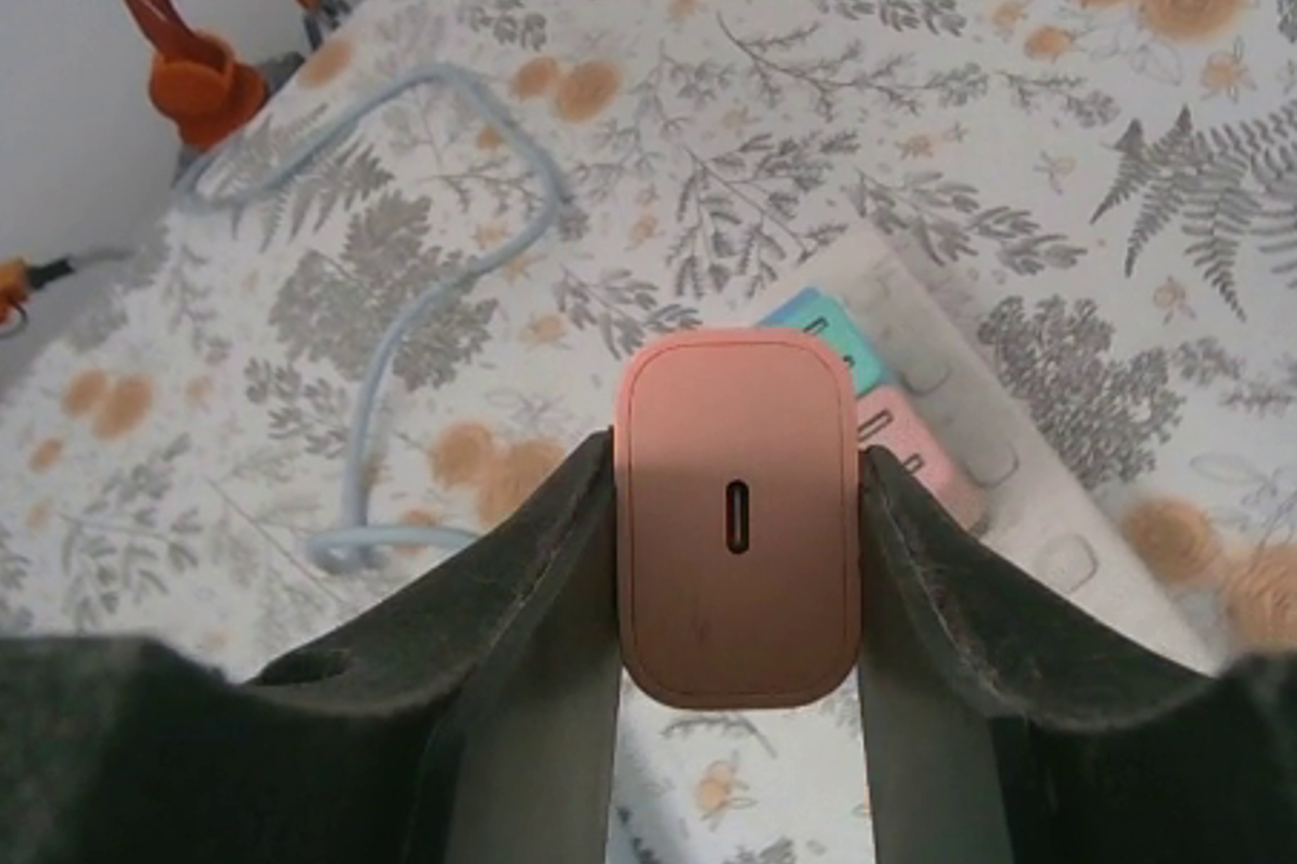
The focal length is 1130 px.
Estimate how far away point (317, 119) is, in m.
0.676
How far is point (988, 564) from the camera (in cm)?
10.0
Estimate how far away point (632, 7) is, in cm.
60.7
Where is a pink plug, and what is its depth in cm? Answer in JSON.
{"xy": [738, 457], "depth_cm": 12.7}
